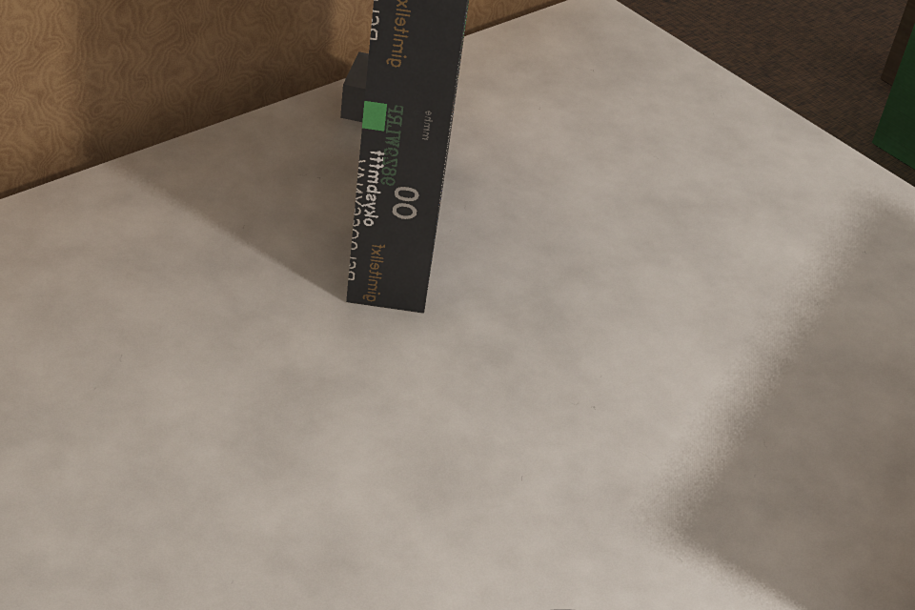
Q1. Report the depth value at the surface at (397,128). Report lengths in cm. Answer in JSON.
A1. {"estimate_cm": 90.4}

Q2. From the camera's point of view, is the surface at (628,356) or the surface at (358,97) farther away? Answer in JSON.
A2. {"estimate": "surface at (358,97)"}

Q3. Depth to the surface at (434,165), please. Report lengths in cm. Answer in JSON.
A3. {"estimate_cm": 91.9}

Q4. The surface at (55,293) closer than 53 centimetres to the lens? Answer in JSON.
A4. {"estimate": false}

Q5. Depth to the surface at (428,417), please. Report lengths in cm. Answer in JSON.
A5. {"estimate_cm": 92.4}

